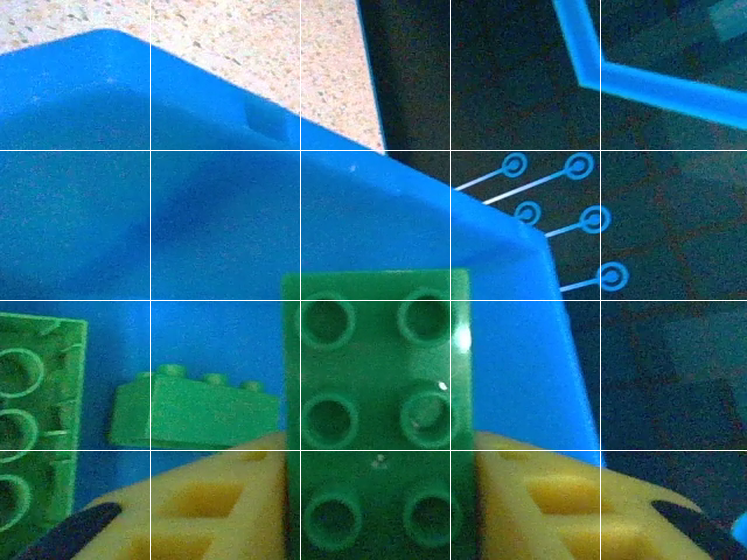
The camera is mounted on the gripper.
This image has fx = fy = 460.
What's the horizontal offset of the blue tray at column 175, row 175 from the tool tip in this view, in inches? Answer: 1.7 inches left
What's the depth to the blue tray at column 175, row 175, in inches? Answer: About 3.7 inches
